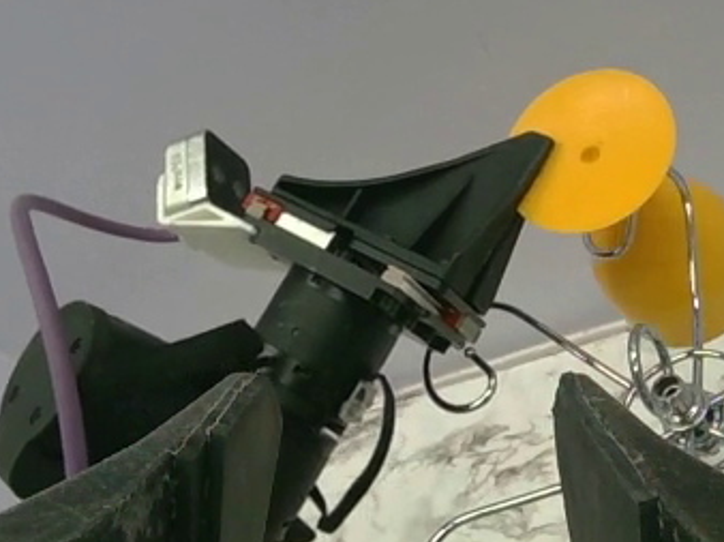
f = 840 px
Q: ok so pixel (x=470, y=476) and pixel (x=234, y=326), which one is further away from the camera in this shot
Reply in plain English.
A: I'd go with pixel (x=470, y=476).
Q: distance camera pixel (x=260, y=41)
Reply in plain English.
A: 61.6 cm from the camera.
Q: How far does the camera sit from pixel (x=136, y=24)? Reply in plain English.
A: Its depth is about 61.8 cm.
